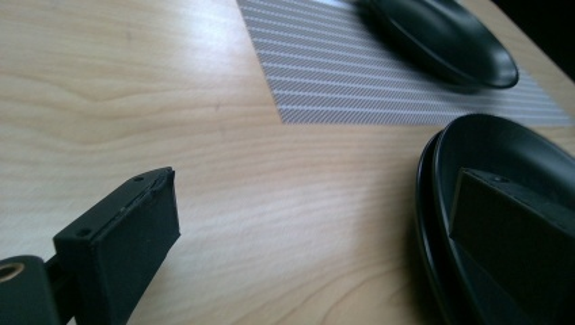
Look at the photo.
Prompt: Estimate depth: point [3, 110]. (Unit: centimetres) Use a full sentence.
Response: From the viewpoint of this photo, point [3, 110] is 11.9 cm away.

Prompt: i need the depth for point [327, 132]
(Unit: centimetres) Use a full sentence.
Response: From the viewpoint of this photo, point [327, 132] is 18.9 cm away.

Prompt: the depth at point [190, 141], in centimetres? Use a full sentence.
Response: Measured from the camera, point [190, 141] is 14.6 cm away.

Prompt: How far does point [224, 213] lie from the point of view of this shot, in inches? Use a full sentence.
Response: The distance between the lens and point [224, 213] is 5.2 in.

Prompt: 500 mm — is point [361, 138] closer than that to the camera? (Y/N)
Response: Y

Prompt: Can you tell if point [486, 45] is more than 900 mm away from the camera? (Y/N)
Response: N

